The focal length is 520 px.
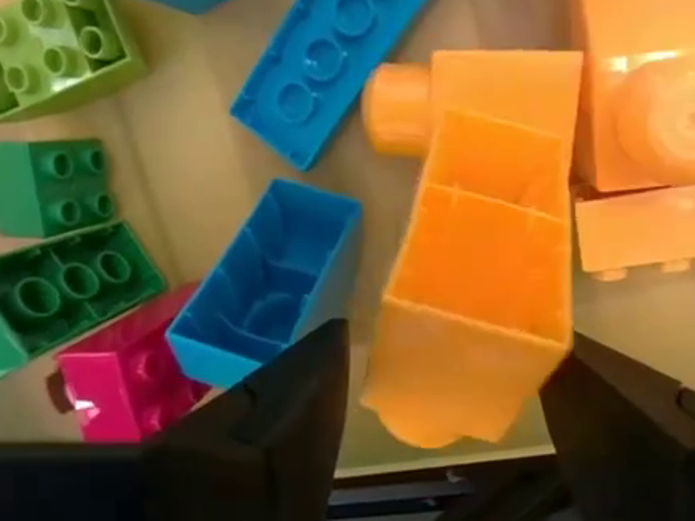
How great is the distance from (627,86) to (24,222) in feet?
0.599

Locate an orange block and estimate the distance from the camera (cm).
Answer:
(477, 282), 9.7 cm

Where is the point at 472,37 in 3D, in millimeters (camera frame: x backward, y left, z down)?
(-157, -39, -69)

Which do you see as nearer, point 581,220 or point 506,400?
point 506,400

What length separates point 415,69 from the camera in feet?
0.458

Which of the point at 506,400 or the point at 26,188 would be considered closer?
the point at 506,400

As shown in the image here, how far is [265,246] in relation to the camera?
0.159 meters

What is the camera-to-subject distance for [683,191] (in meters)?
0.121

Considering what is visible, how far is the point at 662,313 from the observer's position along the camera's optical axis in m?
0.161

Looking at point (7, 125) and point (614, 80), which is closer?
point (614, 80)

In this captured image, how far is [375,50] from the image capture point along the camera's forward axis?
0.152m

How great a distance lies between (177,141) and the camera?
195mm

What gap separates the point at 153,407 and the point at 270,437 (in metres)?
0.104

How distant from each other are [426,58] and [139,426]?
0.451ft

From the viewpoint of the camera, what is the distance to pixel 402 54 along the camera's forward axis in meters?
0.164

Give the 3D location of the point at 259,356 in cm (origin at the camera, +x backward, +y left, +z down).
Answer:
(-13.4, 2.2, 2.4)

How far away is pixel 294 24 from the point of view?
0.513 ft

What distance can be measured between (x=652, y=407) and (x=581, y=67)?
85mm
